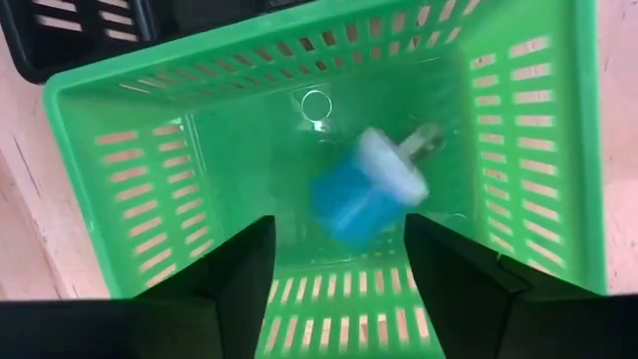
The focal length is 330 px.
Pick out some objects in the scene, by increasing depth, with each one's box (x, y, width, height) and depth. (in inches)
1. black plastic basket: [0, 0, 307, 84], 4.2 in
2. green plastic basket: [46, 0, 560, 357], 5.6 in

